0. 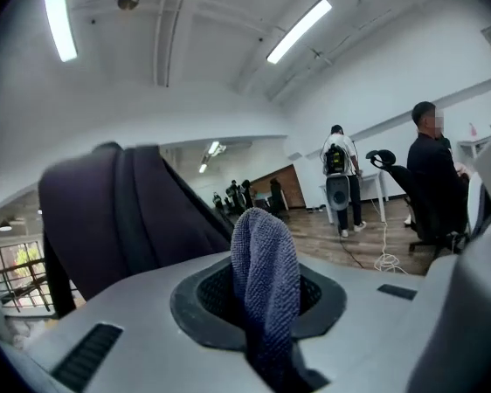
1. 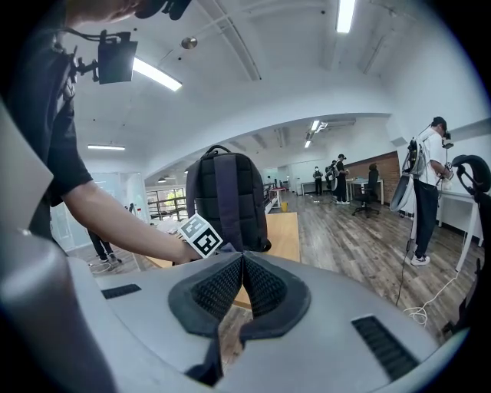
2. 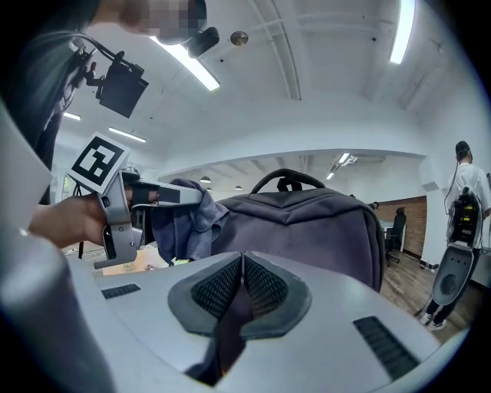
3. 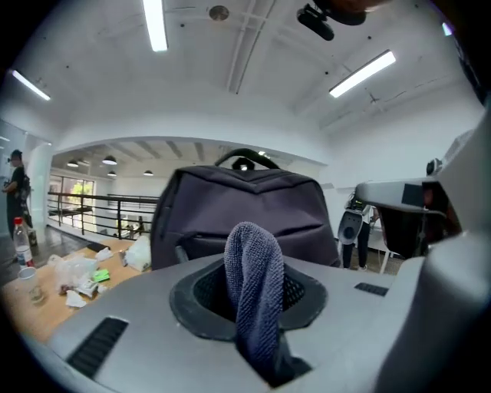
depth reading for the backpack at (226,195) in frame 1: 0.39 meters
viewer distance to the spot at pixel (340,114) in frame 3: 2.02 meters
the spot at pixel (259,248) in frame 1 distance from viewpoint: 0.42 meters
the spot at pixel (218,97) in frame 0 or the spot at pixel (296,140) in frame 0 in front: the spot at pixel (218,97) in frame 0
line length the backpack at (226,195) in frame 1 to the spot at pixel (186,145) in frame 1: 3.39 meters
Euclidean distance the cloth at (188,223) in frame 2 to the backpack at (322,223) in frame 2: 0.22 meters
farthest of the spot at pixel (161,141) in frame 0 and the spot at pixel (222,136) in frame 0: the spot at pixel (222,136) in frame 0
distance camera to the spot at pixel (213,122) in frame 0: 2.25 meters
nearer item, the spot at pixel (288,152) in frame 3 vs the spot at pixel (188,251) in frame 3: the spot at pixel (188,251) in frame 3
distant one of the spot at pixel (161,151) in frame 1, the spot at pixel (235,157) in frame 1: the spot at pixel (161,151) in frame 1
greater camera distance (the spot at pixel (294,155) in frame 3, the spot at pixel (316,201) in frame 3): the spot at pixel (294,155) in frame 3
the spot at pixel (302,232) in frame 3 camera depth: 0.14 meters
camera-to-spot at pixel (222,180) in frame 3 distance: 0.19 meters
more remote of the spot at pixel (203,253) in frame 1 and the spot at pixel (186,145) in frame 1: the spot at pixel (186,145) in frame 1
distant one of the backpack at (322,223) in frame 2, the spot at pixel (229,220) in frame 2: the spot at pixel (229,220) in frame 2
